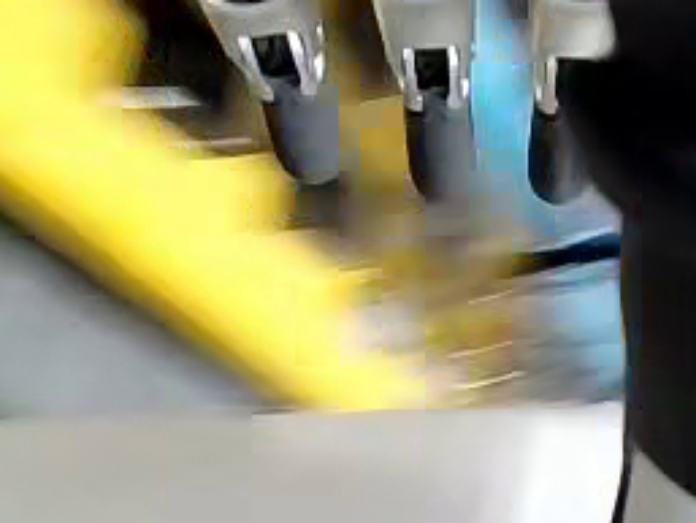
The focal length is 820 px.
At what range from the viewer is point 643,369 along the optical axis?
75mm

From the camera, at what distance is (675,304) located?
0.218 ft

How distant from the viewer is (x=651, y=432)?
76 millimetres

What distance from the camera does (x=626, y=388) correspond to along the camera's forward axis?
0.081 m

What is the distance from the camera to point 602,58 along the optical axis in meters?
0.068

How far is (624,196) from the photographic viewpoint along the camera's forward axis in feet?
0.216

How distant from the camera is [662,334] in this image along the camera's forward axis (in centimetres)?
6.9

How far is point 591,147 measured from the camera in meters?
0.069
